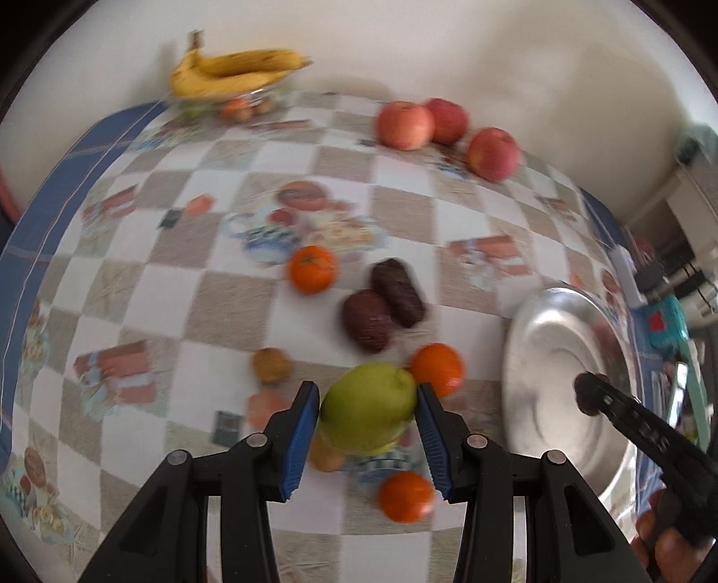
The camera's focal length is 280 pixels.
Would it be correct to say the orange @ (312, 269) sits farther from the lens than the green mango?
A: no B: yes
B: yes
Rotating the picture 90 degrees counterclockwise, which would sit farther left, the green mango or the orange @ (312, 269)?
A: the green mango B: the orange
B: the orange
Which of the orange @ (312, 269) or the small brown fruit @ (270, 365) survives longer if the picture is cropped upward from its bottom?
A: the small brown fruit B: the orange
B: the orange
